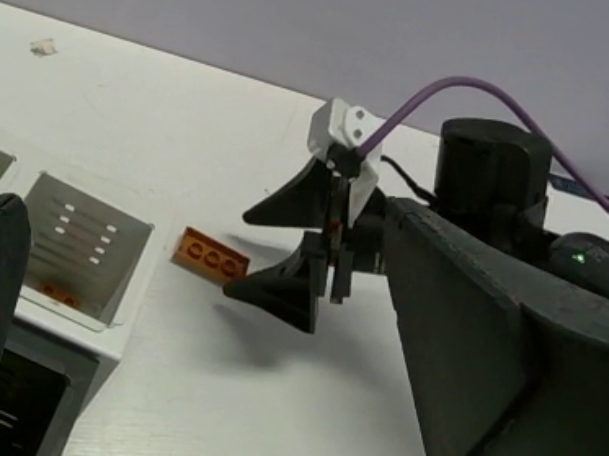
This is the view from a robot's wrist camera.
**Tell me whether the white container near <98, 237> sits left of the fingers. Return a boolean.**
True

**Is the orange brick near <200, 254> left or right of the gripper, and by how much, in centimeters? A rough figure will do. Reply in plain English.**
The side-to-side move that centers the gripper on the orange brick near <200, 254> is 2 centimeters to the left.

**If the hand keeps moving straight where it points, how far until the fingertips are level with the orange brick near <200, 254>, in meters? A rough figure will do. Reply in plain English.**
The forward distance from the fingertips along the approach axis to the orange brick near <200, 254> is 0.19 meters.

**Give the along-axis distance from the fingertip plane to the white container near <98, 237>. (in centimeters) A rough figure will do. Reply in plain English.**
Projected onto the approach axis, the distance from the fingertips to the white container near <98, 237> comes to 13 centimeters.

